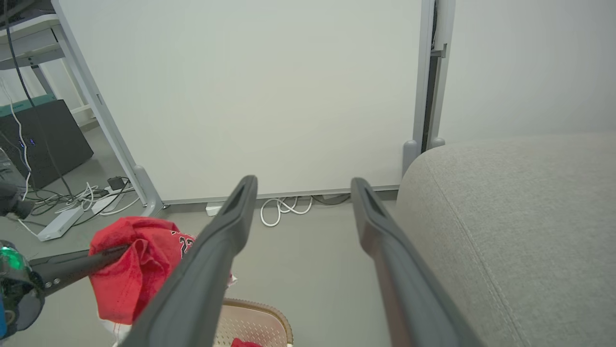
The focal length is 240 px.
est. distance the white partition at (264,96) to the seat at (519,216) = 629 mm
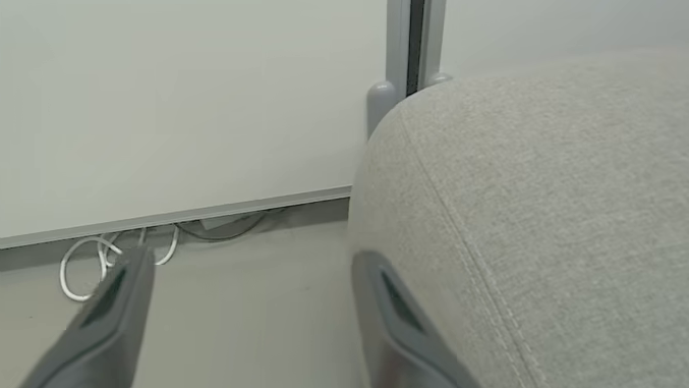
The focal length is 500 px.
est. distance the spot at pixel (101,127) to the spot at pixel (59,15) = 151 mm
